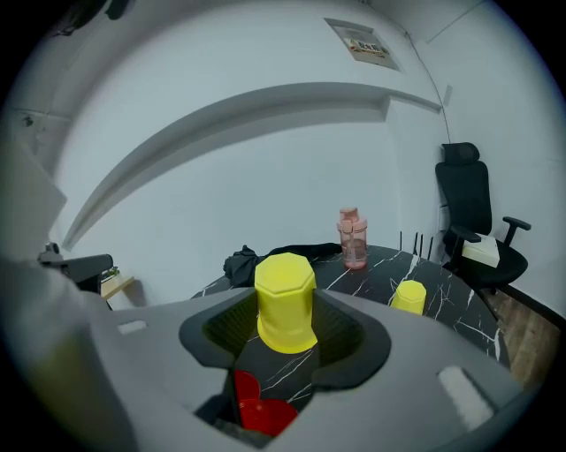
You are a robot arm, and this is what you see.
**Could you estimate how far the yellow cup at (x=286, y=304) is from the camera? Give it in centimetres. A rough figure will do. Just the number.**
10

**How far into the scene is the pink bottle at (x=354, y=237), counting from the camera? Give it in centimetres. A rough figure will do. Just the number.**
34

**What's the camera's distance to the point at (x=193, y=220)? Give it in centimetres. A rough figure will do. Just the number.**
68

**What is the distance between the camera and the point at (x=355, y=283)? Give it in centimetres. A rough figure will do. Just the number.**
30

